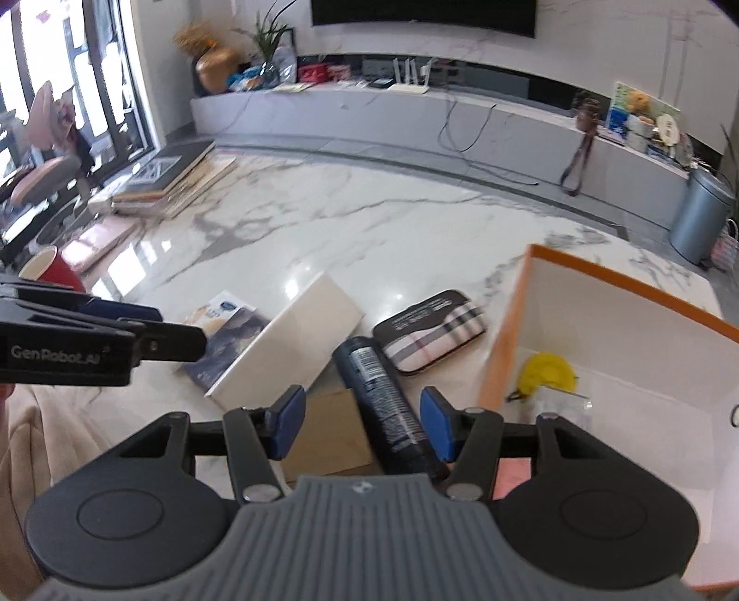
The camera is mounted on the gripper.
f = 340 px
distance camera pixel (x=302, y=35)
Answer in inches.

63.0 in

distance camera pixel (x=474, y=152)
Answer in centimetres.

150.4 cm

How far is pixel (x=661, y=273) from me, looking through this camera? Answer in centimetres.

38.7 cm

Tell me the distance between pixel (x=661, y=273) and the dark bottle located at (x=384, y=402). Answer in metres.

0.483 m

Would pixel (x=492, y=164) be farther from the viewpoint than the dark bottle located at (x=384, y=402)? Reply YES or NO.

YES

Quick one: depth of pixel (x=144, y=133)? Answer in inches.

82.4 in

